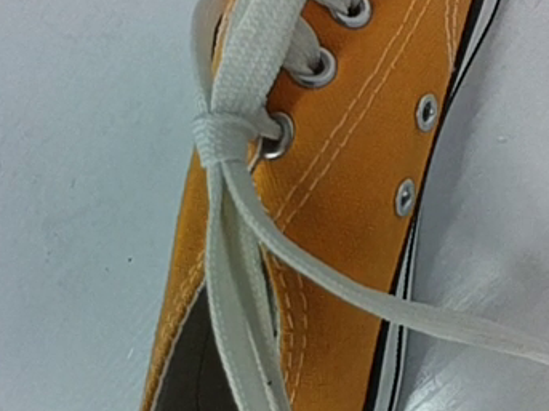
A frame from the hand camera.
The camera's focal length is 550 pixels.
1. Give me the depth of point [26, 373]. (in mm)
237 mm
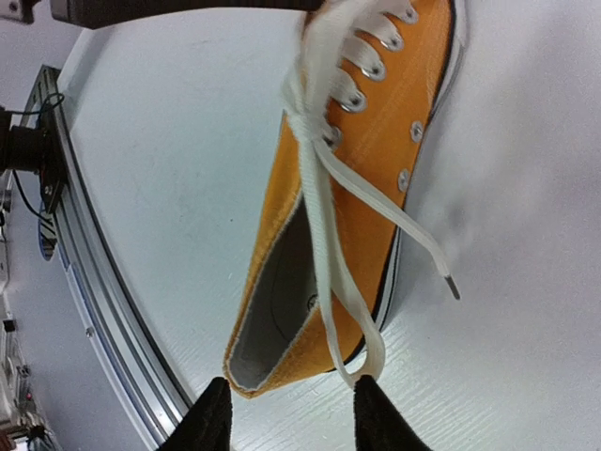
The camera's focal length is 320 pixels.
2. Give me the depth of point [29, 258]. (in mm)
435 mm
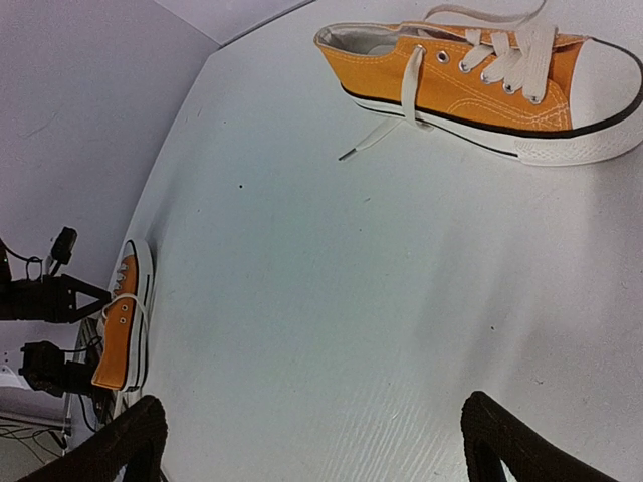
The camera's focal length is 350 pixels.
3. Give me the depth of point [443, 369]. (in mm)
182 mm
